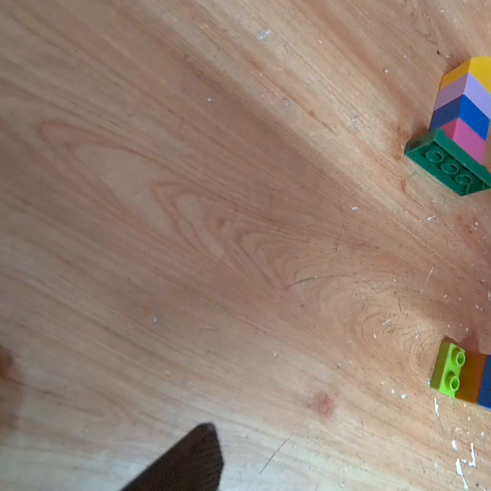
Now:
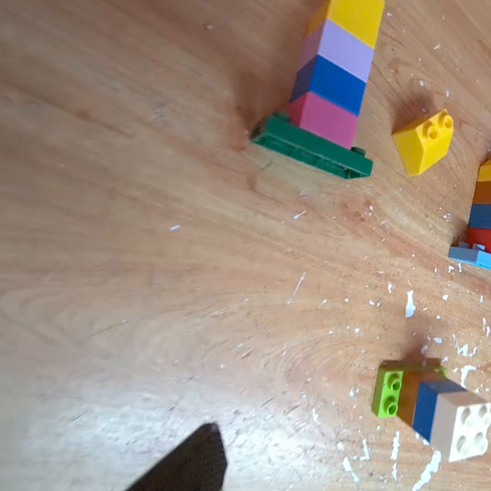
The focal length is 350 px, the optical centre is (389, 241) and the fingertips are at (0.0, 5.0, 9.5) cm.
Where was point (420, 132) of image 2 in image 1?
out of view
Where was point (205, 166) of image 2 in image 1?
[376, 166]
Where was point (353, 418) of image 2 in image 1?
[463, 418]
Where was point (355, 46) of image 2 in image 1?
[484, 93]
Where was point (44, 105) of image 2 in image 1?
[291, 102]
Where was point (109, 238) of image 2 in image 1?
[315, 206]
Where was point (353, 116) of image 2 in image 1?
[482, 141]
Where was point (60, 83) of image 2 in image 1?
[302, 90]
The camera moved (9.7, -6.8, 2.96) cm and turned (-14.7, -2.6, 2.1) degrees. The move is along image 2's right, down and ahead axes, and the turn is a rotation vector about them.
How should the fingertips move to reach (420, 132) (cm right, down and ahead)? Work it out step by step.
In image 1: out of view, so can't triangulate
Depth by eye ≈ 23.1 cm
Right of the camera ≈ 2.1 cm
Down from the camera ≈ -6.7 cm
From the fingertips = (right, down, depth) − fingertips = (2.1, -6.7, 23.1) − (0.0, 5.0, 9.5) = (2.1, -11.7, 13.6) cm
Would closing now pinch that exact spot? no
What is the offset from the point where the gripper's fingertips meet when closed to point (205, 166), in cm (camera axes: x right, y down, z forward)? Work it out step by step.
In image 1: (376, 166)
Lens distortion: small
With the camera's turn undone = (376, 166) rotated by (14.7, 2.6, -2.1) degrees = (387, 65)
Disparity in x = 387 − 205 = 182 px
Pixels from centre = 387 − 389 = -2 px
Depth = (focal length × move right − pixels from centre × move ahead) ÷ disparity = (350 × 9.7 − (-2) × 2.96) ÷ 182 = (3395 − (-5.92)) ÷ 182 = 3400.92 ÷ 182 = 18.7 cm
Right of the camera ≈ -9.8 cm
Down from the camera ≈ -3.7 cm
From the fingertips = (right, down, depth) − fingertips = (-9.8, -3.7, 18.7) − (0.0, 5.0, 9.5) = (-9.8, -8.7, 9.2) cm
Would closing now pinch that exact spot? no
